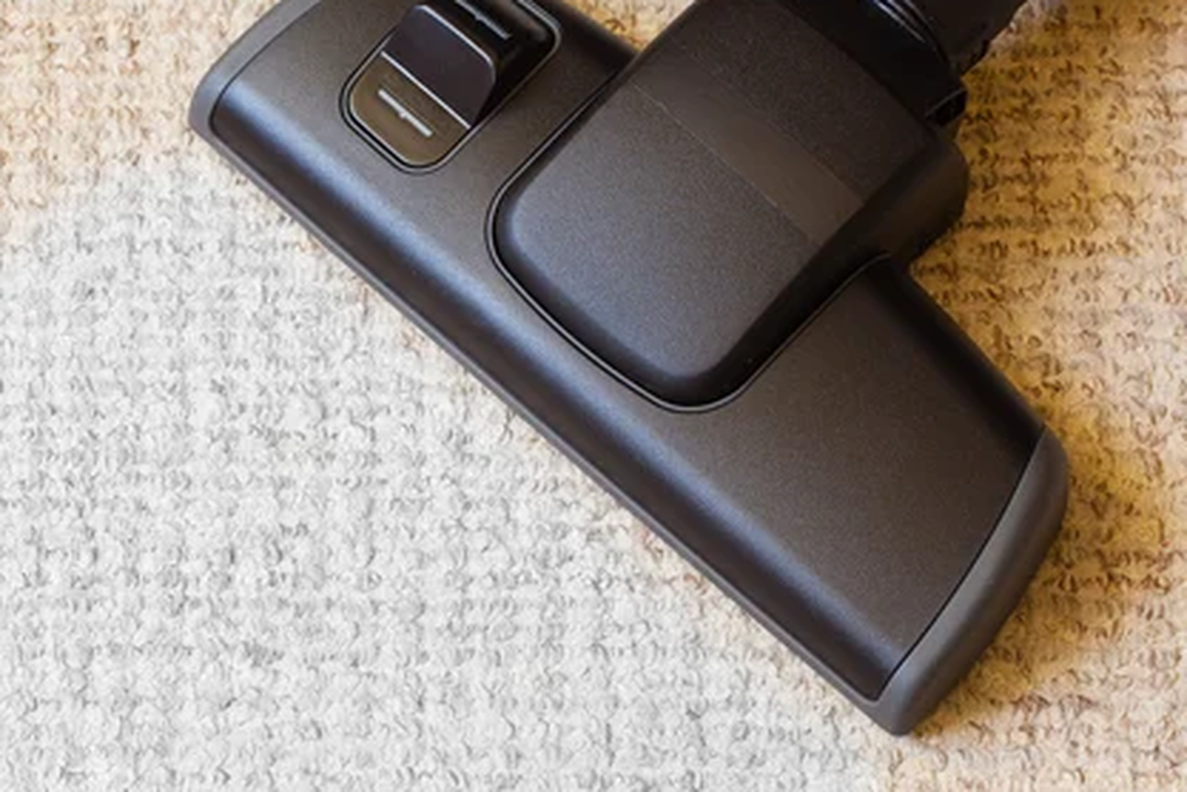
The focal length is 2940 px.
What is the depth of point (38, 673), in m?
0.84
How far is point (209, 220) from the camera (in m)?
0.88
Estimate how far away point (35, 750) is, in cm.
83.8
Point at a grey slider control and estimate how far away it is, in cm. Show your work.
Location: (445, 69)
Opposite edges: (371, 138), (522, 7)
Apparent size = √((522 − 371)² + (138 − 7)²) = 200 px
Physical size ≈ 5.7 cm
Distance from the camera = focal length × physical size ÷ apparent size = 2940 × 5.7 ÷ 200 = 83.8 cm
